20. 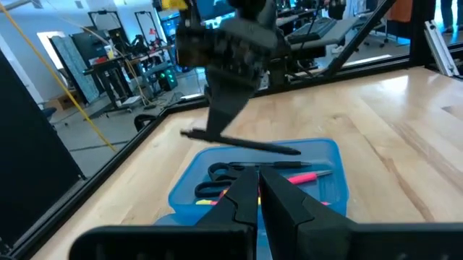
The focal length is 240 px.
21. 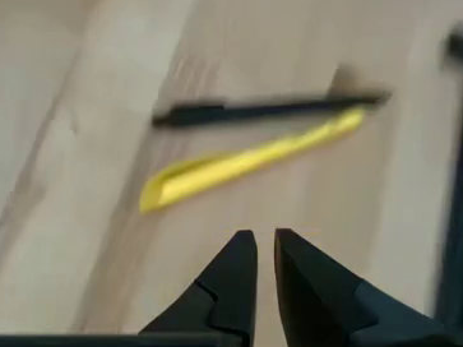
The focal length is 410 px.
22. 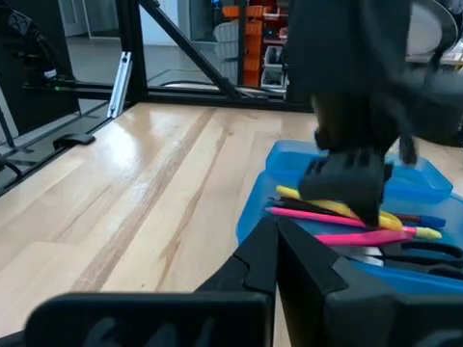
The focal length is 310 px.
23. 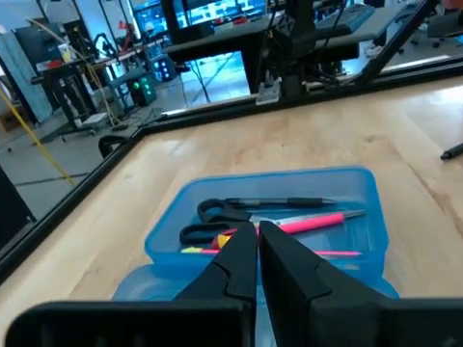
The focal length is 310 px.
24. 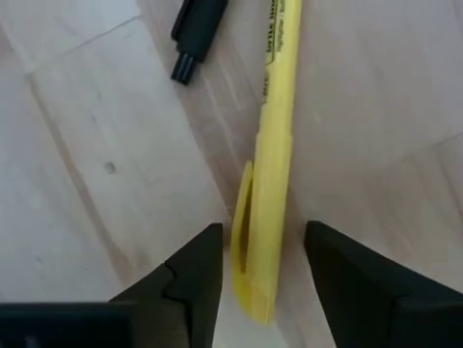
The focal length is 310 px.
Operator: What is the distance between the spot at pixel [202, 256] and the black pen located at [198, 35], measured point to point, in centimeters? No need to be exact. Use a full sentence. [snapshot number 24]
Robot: The distance from the spot at pixel [202, 256] to the black pen located at [198, 35] is 6 cm.
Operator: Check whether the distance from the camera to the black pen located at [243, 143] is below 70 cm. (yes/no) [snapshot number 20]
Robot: Yes
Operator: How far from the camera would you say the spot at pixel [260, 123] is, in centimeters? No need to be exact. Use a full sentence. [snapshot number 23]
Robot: The spot at pixel [260, 123] is at a depth of 65 cm.
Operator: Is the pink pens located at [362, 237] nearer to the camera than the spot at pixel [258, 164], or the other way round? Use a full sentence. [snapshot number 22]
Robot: Depth-wise, of the spot at pixel [258, 164] and the pink pens located at [362, 237], the nearer is the pink pens located at [362, 237].
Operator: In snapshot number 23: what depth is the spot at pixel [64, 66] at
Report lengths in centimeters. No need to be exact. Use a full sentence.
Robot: The spot at pixel [64, 66] sits 385 cm from the camera.
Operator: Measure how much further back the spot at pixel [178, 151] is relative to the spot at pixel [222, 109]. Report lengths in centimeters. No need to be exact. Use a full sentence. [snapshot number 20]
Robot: The front-to-back separation from the spot at pixel [222, 109] back to the spot at pixel [178, 151] is 25 cm.
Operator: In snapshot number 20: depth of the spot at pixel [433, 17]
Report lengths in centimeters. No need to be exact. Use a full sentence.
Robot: The spot at pixel [433, 17] is at a depth of 53 cm.
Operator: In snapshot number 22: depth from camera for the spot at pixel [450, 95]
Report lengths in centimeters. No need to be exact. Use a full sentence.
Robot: From the lens, the spot at pixel [450, 95] is about 22 cm away.
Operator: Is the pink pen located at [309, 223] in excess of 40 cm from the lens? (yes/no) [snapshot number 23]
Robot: No
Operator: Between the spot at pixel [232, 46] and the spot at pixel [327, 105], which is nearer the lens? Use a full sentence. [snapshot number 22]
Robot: Depth-wise, of the spot at pixel [327, 105] and the spot at pixel [232, 46], the nearer is the spot at pixel [327, 105].
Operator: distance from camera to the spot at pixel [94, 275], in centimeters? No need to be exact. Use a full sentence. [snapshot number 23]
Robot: The spot at pixel [94, 275] lies at roughly 34 cm from the camera.
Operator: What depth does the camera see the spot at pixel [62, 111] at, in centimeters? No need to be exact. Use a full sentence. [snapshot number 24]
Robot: The distance between the lens and the spot at pixel [62, 111] is 9 cm.
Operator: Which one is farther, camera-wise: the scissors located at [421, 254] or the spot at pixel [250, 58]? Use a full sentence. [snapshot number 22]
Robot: Given the scissors located at [421, 254] and the spot at pixel [250, 58], the farther one from the lens is the spot at pixel [250, 58].
